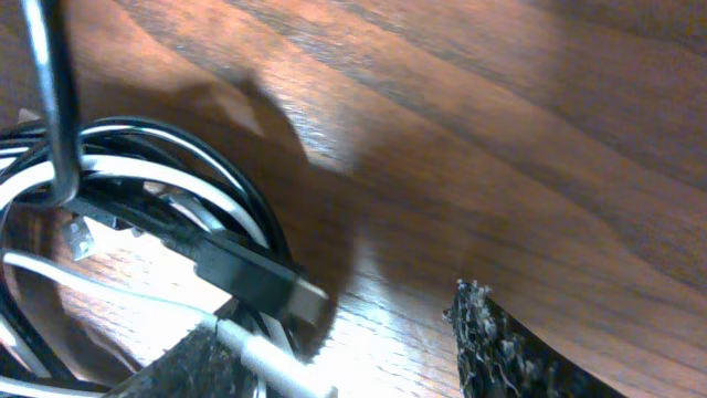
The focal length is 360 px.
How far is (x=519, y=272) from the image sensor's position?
0.09m

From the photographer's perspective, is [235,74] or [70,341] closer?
[235,74]

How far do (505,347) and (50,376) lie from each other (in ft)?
0.39

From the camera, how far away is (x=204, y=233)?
0.08 m

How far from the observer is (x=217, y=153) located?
0.08m

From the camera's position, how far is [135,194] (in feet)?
0.29

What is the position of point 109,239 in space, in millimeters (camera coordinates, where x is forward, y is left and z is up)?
(107, 72, -13)

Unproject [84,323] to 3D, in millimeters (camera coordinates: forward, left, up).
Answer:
(115, 87, -41)

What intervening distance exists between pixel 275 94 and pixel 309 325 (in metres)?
0.07

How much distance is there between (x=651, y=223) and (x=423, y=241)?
55mm

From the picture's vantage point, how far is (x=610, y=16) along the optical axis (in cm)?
8.0

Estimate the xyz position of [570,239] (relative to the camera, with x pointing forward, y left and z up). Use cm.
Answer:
(9.0, -5.6, -1.1)

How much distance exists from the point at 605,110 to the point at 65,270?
0.15 meters

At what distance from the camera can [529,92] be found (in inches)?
3.35

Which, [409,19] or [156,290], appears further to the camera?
[156,290]

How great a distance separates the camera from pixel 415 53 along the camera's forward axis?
0.284 ft

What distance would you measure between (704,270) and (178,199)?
0.425 ft

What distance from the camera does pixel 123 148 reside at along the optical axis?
88 millimetres

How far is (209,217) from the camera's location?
0.280 ft

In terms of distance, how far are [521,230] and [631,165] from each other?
0.03 meters
